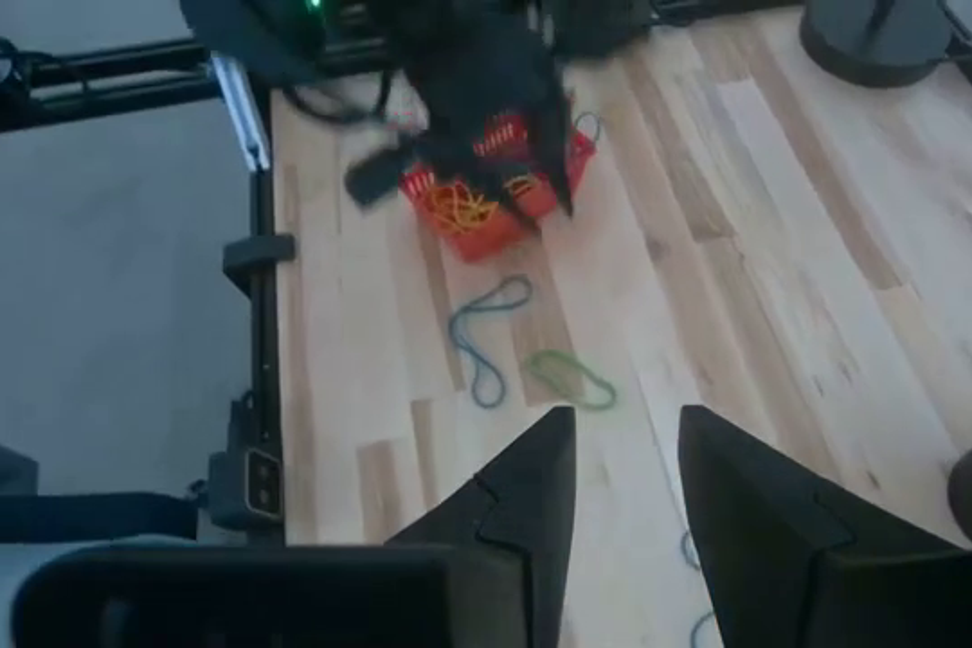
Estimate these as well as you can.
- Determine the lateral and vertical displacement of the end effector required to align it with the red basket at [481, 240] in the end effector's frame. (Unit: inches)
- Left by 3.5 inches / down by 1.9 inches
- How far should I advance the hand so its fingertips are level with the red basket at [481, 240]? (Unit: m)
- 0.389 metres
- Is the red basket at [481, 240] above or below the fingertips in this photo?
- Above
